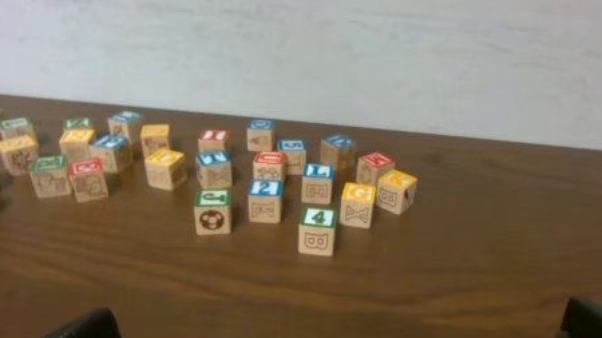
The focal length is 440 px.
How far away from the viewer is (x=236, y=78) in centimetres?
61.8

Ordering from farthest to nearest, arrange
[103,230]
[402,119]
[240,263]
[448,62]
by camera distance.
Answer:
[402,119] → [448,62] → [103,230] → [240,263]

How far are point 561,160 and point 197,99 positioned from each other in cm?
51.1

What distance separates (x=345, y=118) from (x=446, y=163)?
16.1 cm

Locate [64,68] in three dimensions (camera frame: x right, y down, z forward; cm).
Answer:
(-33.6, -14.3, 64.9)

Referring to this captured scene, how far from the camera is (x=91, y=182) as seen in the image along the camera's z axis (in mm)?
430

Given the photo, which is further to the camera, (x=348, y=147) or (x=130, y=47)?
(x=130, y=47)

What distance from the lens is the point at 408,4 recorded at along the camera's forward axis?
1.770 ft

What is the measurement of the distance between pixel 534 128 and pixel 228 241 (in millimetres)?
457

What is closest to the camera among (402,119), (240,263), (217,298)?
(217,298)

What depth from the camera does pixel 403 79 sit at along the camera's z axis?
1.919 feet

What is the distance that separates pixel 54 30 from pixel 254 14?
0.930 feet

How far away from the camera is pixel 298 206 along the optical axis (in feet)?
1.45

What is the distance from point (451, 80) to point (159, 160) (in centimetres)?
38.3

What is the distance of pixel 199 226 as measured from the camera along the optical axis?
1.287ft

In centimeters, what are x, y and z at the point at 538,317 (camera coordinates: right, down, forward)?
(18.4, 11.5, 31.7)

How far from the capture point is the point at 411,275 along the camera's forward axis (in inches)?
13.98

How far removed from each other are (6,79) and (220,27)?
34.2 cm

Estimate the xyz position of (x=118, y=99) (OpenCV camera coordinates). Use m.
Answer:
(-0.266, -0.101, 0.660)

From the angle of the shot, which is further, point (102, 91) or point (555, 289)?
point (102, 91)

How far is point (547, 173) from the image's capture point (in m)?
0.53

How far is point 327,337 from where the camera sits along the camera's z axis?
0.30 m

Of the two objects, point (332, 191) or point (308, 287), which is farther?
point (332, 191)
